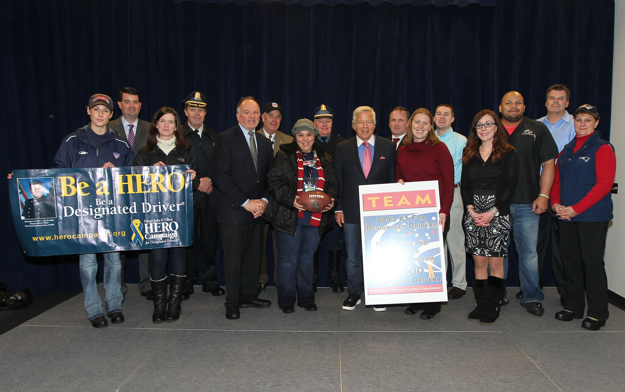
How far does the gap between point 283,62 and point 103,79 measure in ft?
6.81

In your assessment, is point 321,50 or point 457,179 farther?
point 321,50

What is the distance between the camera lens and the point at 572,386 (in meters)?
2.21

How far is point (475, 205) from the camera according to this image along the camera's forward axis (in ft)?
10.2

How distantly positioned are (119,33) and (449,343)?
4.63m

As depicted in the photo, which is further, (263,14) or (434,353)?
(263,14)

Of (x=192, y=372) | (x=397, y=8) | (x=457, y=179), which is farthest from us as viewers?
(x=397, y=8)

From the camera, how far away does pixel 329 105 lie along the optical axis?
14.5 ft

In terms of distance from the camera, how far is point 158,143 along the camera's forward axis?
10.3ft

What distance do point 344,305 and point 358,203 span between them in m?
0.94

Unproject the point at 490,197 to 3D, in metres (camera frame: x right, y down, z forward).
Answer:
(1.41, 0.01, 3.05)

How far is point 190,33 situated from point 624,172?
189 inches

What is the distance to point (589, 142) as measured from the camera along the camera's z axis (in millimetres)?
3045

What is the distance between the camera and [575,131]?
10.4 ft

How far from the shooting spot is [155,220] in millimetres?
3041

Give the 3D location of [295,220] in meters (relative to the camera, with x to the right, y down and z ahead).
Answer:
(-0.14, 0.20, 3.23)

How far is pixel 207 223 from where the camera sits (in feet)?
12.9

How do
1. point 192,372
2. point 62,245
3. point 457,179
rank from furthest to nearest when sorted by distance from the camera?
point 457,179, point 62,245, point 192,372

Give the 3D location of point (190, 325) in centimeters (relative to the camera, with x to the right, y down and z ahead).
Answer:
(-99, 105, 312)

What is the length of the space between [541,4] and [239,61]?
3359mm

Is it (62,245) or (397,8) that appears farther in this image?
(397,8)

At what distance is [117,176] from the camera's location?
9.82ft

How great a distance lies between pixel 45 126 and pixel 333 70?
3282mm
